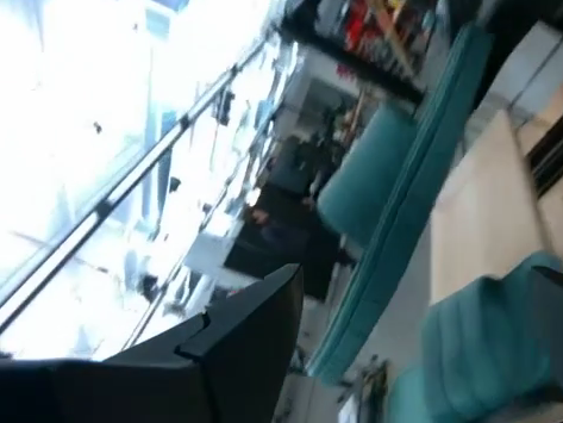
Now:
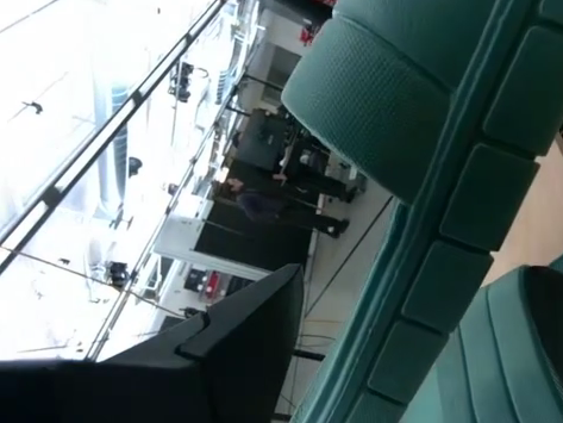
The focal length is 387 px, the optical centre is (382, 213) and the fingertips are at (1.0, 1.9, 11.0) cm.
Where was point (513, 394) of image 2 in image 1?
[468, 357]
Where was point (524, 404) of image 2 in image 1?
[474, 365]
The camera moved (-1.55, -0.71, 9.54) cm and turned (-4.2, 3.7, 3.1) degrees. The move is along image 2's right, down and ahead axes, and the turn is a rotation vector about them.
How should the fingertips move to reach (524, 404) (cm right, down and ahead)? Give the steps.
Same point in image 1: (474, 365)
Lens distortion: small
Corrected for the turn = (474, 365) rotated by (4.2, -3.7, -3.1) degrees = (453, 327)
Shift in y = 327 - 404 = -77 px
Pixels from centre = 327 - 213 = 114 px
Depth = (focal length · move down - pixels from centre · move ahead) / shift = (387 · (-0.71) - 114 · 9.54) / (-77) = (-274.77 - 1087.56) / (-77) = -1362.33 / (-77) = 17.7 cm
Right of the camera = (x - centre x) · depth / focal length = (524 - 382) · 17.7 / 387 = 6.5 cm
Down from the camera = (y - centre y) · depth / focal length = (404 - 213) · 17.7 / 387 = 8.7 cm
Offset = (right, down, depth) - fingertips = (6.5, 8.7, 17.7) - (1.0, 1.9, 11.0) = (5.5, 6.8, 6.7) cm
Is that point where the fingertips would close? no
